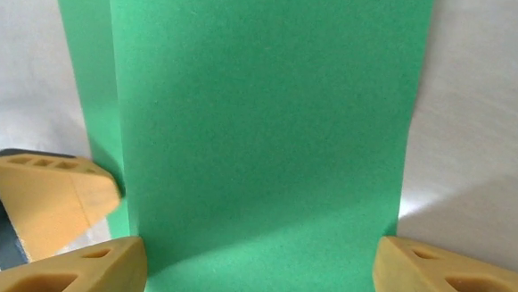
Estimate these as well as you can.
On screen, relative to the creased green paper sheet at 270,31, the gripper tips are lower.
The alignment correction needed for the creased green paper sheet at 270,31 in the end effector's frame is 0.2cm to the right and 5.3cm up.
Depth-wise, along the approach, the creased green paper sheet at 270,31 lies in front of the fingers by 2.3cm.
